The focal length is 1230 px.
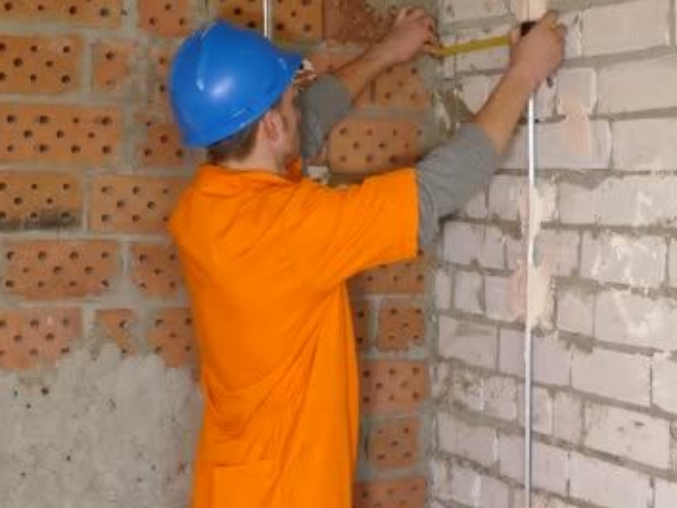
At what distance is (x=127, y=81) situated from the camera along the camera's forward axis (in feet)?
9.20

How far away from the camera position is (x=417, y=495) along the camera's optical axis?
3.16 metres

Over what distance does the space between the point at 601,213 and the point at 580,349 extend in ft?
0.96

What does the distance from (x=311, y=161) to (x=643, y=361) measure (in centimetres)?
100

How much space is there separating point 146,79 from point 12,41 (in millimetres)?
302

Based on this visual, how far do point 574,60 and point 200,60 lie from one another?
77cm

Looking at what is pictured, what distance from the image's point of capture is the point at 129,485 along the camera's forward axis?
2839mm

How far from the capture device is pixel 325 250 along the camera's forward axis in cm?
233

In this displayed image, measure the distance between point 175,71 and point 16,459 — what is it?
36.7 inches

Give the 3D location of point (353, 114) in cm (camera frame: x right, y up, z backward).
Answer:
(4, 35, -304)

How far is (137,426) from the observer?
2842 millimetres

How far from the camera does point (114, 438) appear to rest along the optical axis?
2.82 metres

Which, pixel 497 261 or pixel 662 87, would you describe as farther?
pixel 497 261

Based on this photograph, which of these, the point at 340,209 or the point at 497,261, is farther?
the point at 497,261

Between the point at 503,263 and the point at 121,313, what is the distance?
882mm

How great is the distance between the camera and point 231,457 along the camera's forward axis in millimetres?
2541

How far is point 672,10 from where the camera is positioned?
2.29 m

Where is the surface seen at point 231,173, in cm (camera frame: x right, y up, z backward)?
(-21, 16, -248)

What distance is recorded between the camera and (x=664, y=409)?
2329mm

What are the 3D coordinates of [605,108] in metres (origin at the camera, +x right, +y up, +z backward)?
(0.54, 0.30, -2.48)

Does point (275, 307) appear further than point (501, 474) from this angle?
No
